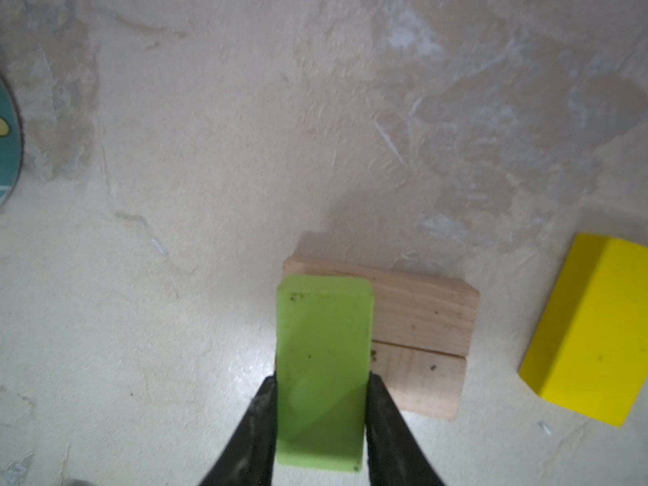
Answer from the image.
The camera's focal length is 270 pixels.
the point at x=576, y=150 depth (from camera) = 0.106 m
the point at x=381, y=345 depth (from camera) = 0.108 m
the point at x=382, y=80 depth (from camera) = 0.111 m
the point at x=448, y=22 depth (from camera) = 0.105 m
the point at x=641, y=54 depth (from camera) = 0.100 m
